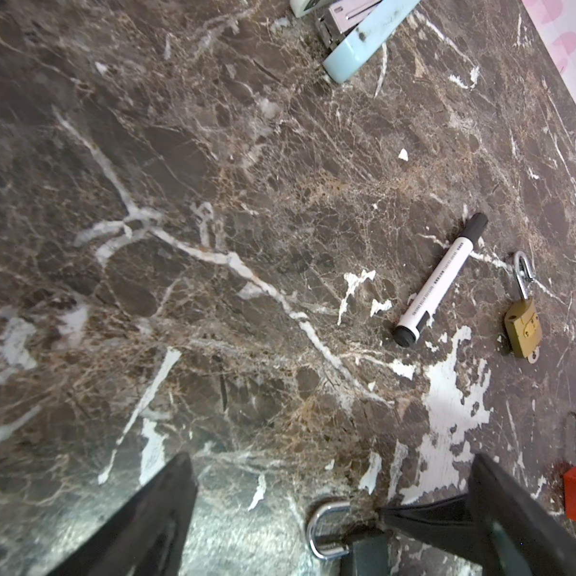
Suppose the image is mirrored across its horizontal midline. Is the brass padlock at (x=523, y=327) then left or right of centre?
right
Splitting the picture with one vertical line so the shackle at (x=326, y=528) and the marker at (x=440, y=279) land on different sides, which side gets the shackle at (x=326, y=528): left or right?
left
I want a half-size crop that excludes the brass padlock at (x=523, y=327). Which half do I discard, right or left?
right
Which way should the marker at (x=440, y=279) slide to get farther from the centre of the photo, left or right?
right
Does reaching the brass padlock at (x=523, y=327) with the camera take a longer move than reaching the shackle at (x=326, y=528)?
yes
